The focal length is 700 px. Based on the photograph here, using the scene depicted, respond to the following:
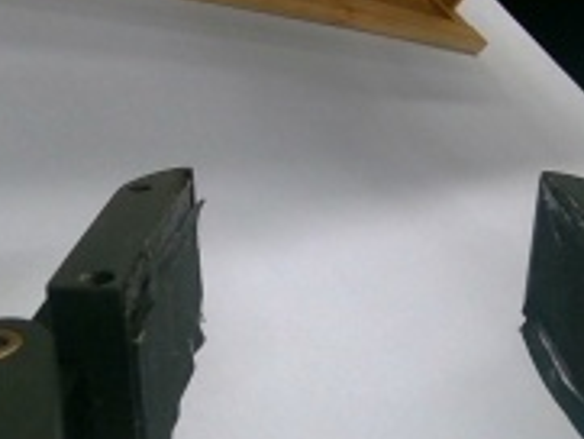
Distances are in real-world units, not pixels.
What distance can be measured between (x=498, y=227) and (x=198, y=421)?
0.207 m

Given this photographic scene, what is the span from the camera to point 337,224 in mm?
256

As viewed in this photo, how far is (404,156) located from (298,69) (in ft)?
0.208

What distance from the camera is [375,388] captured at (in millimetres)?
209

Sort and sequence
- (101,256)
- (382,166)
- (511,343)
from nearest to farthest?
(101,256) → (511,343) → (382,166)

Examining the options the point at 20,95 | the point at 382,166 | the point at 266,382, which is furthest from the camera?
the point at 382,166

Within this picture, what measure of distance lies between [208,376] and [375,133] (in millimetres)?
176

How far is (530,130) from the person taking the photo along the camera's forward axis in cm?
45.1

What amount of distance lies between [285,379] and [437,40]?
0.322 meters

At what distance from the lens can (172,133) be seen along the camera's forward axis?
0.783 ft

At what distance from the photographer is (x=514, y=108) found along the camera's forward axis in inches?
18.42

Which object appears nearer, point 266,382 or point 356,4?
point 266,382

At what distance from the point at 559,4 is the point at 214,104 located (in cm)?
120.1

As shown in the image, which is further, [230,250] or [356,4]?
[356,4]

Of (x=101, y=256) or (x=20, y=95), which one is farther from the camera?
(x=20, y=95)

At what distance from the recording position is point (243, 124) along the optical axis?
267mm

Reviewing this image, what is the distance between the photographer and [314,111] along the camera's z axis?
30.5 cm

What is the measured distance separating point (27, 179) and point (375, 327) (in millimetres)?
115

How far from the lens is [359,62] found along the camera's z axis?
36.8 centimetres

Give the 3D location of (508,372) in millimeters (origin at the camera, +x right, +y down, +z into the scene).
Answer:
(80, 57, 254)

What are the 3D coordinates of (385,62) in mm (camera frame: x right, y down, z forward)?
(52, -87, 390)

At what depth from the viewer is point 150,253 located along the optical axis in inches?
3.31

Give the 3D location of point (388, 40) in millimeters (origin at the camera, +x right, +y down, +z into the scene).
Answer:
(58, -106, 416)
